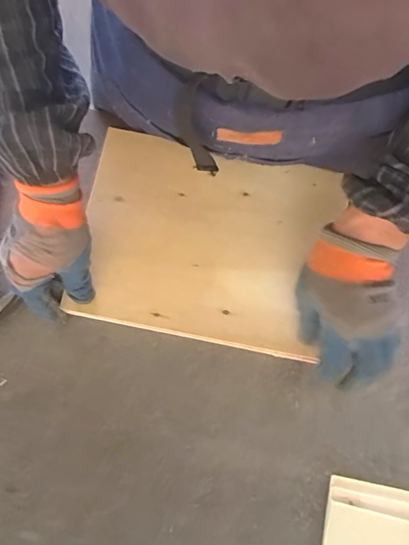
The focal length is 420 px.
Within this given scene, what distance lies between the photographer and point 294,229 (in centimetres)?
49.1

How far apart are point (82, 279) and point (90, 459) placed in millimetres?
193

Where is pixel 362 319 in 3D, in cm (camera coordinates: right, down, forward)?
(14.3, 4.2, 37.9)

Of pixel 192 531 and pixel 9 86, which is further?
pixel 192 531

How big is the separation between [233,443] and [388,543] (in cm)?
18.0

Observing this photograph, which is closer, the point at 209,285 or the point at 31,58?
the point at 31,58

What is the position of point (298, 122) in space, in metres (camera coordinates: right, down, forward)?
(0.083, -0.132, 0.370)

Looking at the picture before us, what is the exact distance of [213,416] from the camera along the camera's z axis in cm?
46.5

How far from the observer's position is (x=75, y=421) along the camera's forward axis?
1.502 ft

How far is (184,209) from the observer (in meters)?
0.498

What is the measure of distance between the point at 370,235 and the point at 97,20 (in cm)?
34.0

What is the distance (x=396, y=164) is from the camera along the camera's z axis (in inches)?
13.91

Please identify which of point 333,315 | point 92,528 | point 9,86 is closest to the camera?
point 9,86

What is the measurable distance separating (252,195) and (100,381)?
0.908ft

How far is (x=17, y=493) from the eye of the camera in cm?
44.0

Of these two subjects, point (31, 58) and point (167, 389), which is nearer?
point (31, 58)

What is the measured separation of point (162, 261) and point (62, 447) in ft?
0.747

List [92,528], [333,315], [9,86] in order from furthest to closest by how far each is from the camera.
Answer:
[92,528]
[333,315]
[9,86]

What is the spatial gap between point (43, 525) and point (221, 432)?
0.207 meters

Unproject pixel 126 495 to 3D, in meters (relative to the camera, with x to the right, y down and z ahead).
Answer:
(-0.083, 0.236, 0.445)

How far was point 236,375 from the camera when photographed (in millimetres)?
476

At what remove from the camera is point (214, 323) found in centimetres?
46.4

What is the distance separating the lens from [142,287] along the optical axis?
1.551ft
